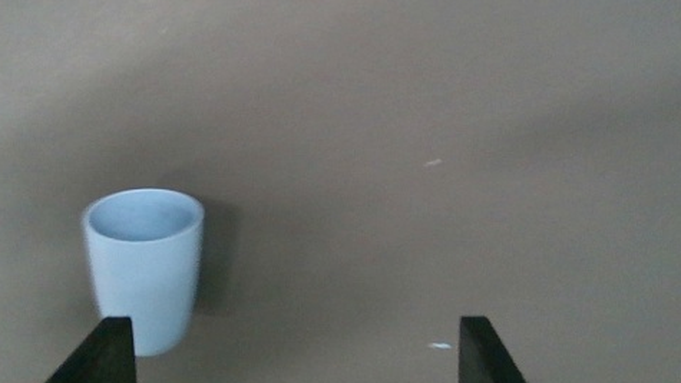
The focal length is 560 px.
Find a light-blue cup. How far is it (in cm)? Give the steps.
Location: (164, 267)
Endpoints: (142, 190), (142, 355)
Apparent span = 355 − 190 = 165 px
Real span ≈ 11.3 cm
Distance from the camera = focal length × real span ÷ apparent span = 560 × 11.3 ÷ 165 = 38.4 cm
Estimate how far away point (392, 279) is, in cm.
41.7
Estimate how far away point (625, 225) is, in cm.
38.7
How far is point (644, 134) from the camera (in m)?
0.370
